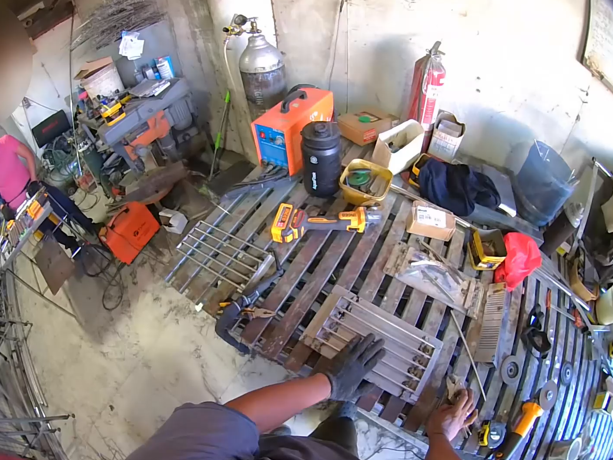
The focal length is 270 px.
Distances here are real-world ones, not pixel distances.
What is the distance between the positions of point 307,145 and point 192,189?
1.453 meters

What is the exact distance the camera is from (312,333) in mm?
704

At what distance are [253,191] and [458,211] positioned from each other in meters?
0.793

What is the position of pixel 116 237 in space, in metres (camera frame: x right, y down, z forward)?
(-1.455, 0.040, 1.690)

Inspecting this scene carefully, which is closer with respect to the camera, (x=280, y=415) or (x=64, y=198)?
(x=280, y=415)

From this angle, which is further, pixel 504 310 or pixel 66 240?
pixel 66 240

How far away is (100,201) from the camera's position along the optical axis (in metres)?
2.281

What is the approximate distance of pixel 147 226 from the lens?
185.8 cm

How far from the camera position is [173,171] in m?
1.399

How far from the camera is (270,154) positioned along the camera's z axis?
3.407 feet

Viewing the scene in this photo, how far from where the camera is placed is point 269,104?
1211 mm

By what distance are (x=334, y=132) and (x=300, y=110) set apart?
237 millimetres

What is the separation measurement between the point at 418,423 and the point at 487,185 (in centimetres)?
86.1

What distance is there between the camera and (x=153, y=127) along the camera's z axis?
51.06 inches

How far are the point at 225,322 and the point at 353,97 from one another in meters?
1.293

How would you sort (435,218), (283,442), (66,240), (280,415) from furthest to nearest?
1. (66,240)
2. (435,218)
3. (280,415)
4. (283,442)

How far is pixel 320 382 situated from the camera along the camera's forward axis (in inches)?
21.57

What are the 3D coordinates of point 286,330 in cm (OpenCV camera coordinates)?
(-5.3, 28.1, 70.9)

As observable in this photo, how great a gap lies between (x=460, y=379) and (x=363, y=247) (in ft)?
1.744

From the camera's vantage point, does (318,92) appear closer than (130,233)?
Yes

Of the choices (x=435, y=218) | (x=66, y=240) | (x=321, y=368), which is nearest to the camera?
(x=321, y=368)

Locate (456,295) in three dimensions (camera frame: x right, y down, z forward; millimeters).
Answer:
(492, 201, 751)

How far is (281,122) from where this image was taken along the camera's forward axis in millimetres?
916
